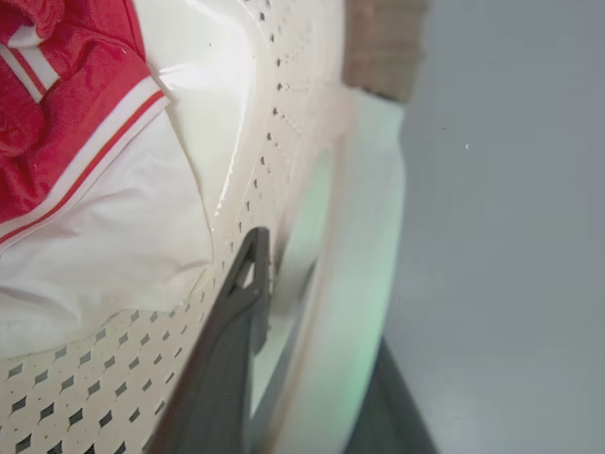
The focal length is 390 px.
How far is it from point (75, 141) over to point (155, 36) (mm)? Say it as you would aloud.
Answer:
seventy-seven millimetres
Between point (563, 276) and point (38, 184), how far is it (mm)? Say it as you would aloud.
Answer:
four hundred twelve millimetres
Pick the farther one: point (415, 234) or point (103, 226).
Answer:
point (415, 234)
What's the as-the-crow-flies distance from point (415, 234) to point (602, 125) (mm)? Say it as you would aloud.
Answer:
one hundred eighty-three millimetres
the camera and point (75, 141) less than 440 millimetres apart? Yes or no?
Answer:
yes
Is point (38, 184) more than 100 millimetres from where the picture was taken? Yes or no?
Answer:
yes
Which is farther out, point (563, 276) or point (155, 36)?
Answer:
point (563, 276)
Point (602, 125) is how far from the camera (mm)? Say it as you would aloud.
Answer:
three hundred thirty-six millimetres
